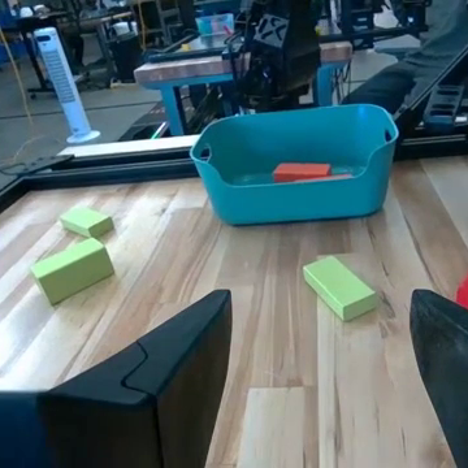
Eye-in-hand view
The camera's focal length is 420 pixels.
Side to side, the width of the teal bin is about 18.2 centimetres.
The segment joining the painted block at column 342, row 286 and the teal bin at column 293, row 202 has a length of 12.3 centimetres.
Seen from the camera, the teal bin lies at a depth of 41.3 centimetres.
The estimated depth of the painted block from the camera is 31.9 centimetres.
